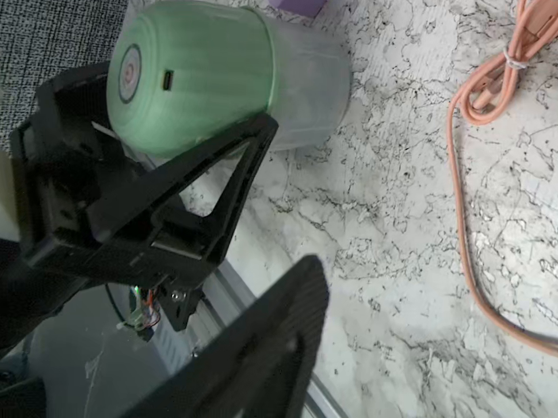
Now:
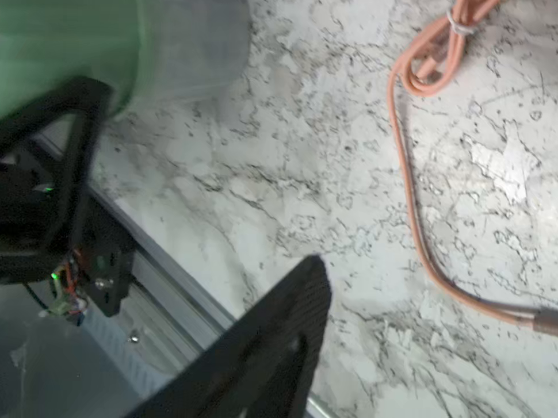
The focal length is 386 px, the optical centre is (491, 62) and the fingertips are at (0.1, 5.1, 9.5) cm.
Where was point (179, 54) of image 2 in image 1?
[298, 92]
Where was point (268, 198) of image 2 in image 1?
[331, 220]
